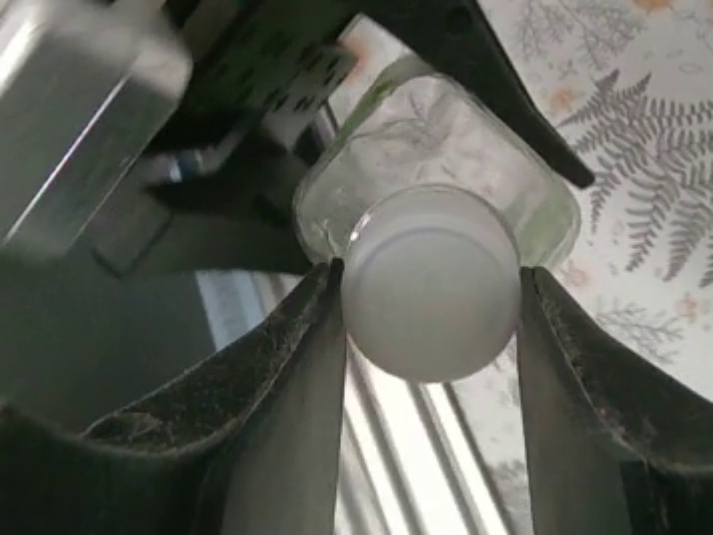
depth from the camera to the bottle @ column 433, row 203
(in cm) 14.0
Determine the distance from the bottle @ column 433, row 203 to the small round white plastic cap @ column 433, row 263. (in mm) 11
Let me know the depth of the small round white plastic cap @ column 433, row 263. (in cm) 13.5
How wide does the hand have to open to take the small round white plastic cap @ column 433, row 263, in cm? 3.0
